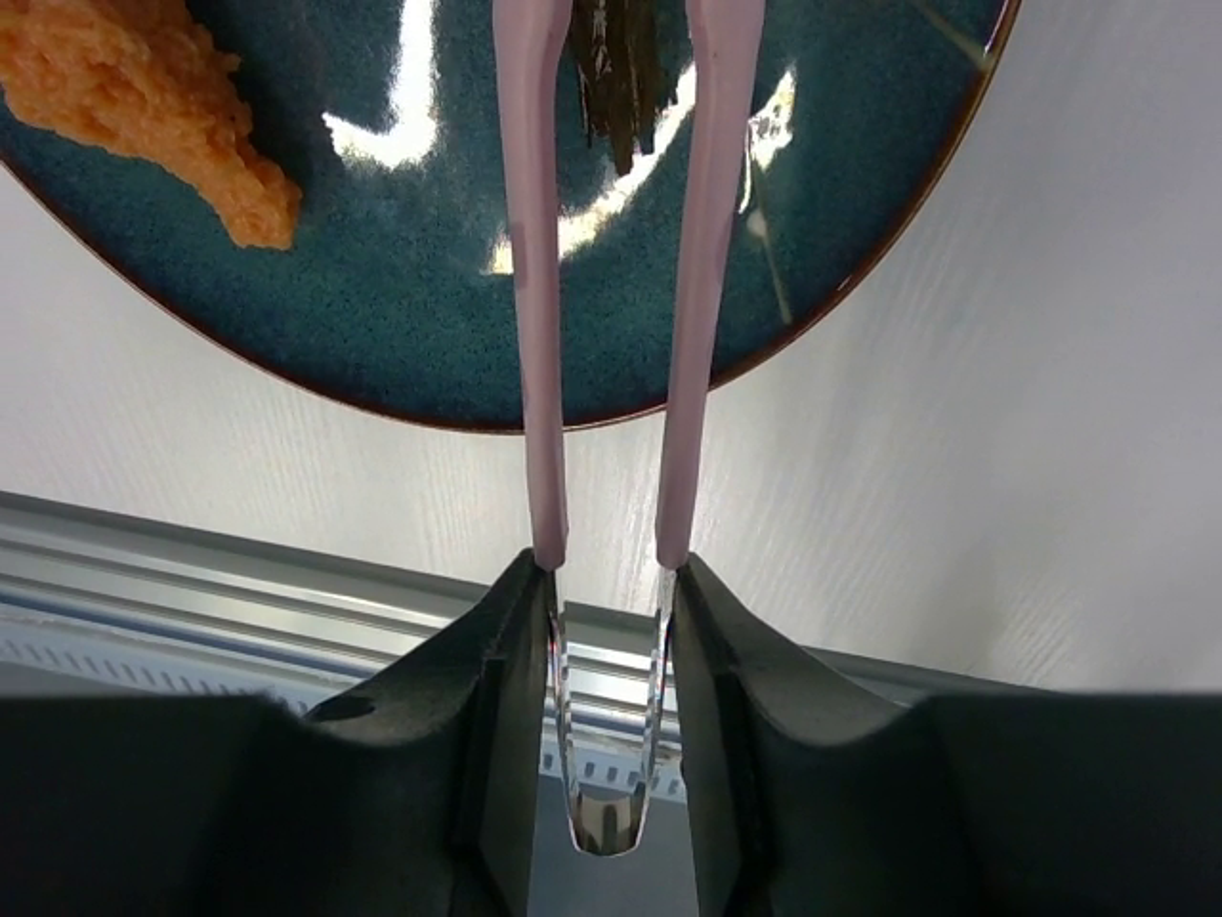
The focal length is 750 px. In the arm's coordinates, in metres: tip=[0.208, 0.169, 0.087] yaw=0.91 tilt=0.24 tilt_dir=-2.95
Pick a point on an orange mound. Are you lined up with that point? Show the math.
Orange mound: at (125, 77)
Going straight down, the gripper lands at: (647, 412)
Gap right in the picture: about -0.097 m
Gap up in the picture: about 0.078 m
Picture right, in the arm's axes = (cos(yaw), sin(yaw)) = (cos(0.91), sin(0.91)) = (0.614, 0.790)
Picture up, in the arm's axes = (-sin(yaw), cos(yaw)) = (-0.790, 0.614)
Move = gap right * picture right + gap up * picture up = -0.097 * (0.614, 0.790) + 0.078 * (-0.790, 0.614) = (-0.121, -0.029) m
New position = tip + move = (0.208, 0.169) + (-0.121, -0.029) = (0.087, 0.140) m
Length of the move = sqrt((-0.121)^2 + (-0.029)^2) = 0.124 m
Lined up (within 0.02 m)? 0.124 >= 0.02, so no
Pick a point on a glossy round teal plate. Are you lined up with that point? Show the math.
Glossy round teal plate: at (384, 314)
Going straight down, the gripper lands at: (647, 412)
Gap right in the picture: about -0.069 m
Gap up in the picture: about 0.016 m
Picture right, in the arm's axes = (cos(yaw), sin(yaw)) = (cos(0.91), sin(0.91)) = (0.614, 0.790)
Picture up, in the arm's axes = (-sin(yaw), cos(yaw)) = (-0.790, 0.614)
Move = gap right * picture right + gap up * picture up = -0.069 * (0.614, 0.790) + 0.016 * (-0.790, 0.614) = (-0.055, -0.045) m
New position = tip + move = (0.208, 0.169) + (-0.055, -0.045) = (0.153, 0.124) m
Length of the move = sqrt((-0.055)^2 + (-0.045)^2) = 0.071 m
Lined up (within 0.02 m)? 0.071 >= 0.02, so no
